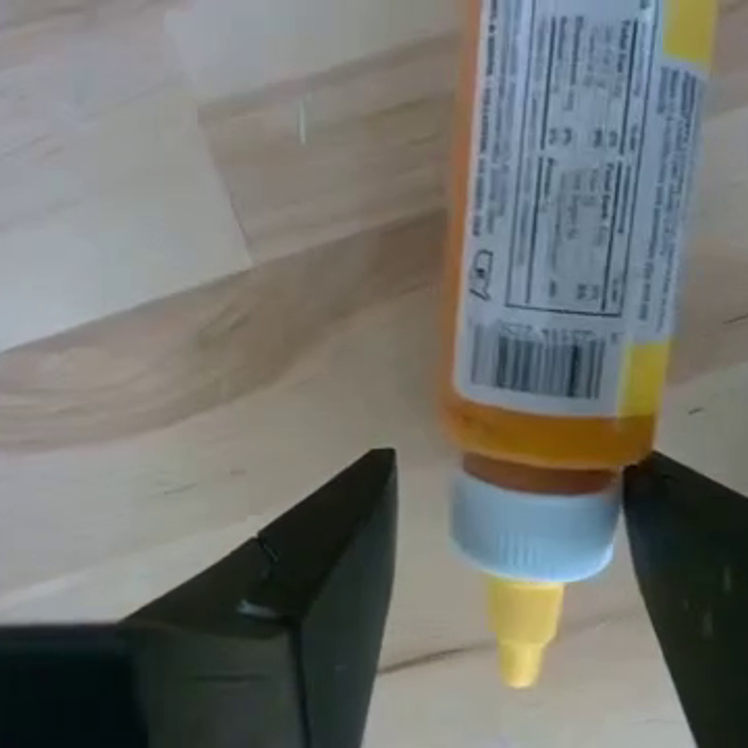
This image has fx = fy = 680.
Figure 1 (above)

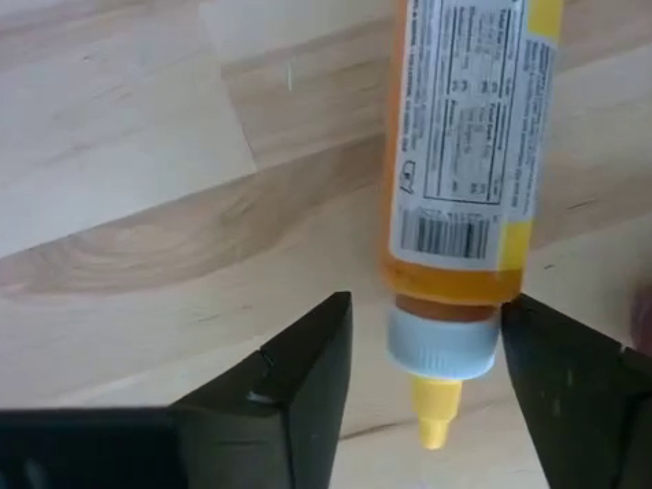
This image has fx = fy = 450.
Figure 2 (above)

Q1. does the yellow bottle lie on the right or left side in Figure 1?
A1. right

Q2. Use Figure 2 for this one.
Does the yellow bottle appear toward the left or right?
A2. right

